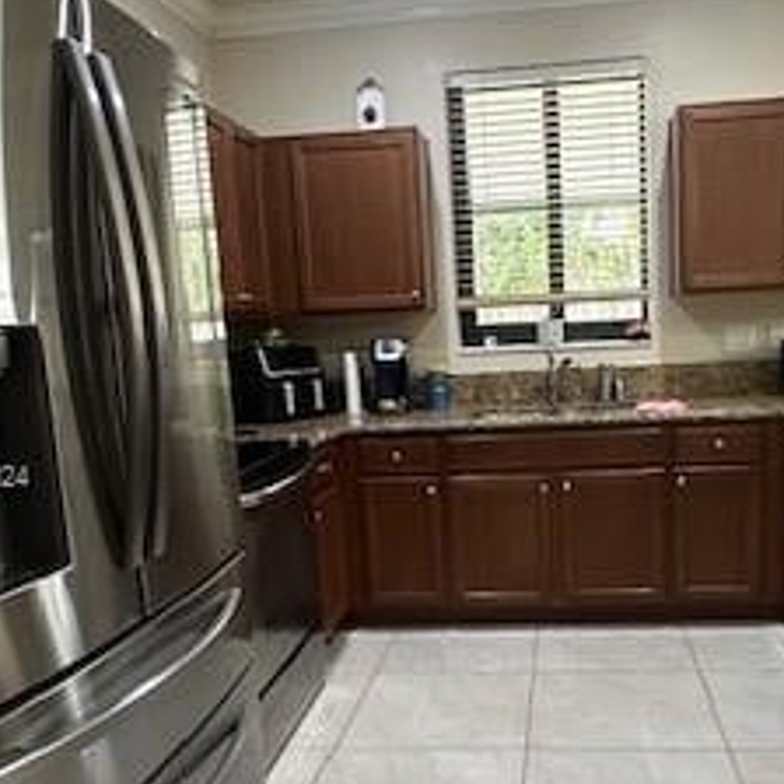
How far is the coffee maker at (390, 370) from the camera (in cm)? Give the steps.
Edges: (390, 337), (390, 411)
Real size ~ 34.4 cm
Size in the image = 411 - 337 = 74 px
Focal length ~ 920 px
Distance = focal length * real size / size in the image = 920 * 34.4 / 74 = 427.7 cm
